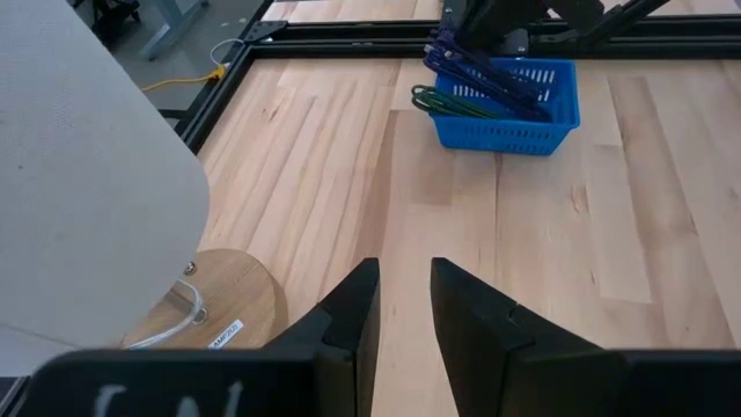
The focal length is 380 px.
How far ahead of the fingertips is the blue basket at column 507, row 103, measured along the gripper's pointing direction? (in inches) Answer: 14.5
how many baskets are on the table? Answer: There is one basket.
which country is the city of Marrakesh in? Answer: Morocco
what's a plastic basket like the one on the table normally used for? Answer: Holding and organizing small items
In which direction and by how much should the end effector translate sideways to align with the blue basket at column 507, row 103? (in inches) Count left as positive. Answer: -5.9
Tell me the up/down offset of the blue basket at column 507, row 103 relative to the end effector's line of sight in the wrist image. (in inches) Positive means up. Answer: 1.0
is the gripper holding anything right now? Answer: No, the gripper is open and there is nothing between its jaws.
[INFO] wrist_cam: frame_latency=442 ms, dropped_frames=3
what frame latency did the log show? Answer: 442 ms
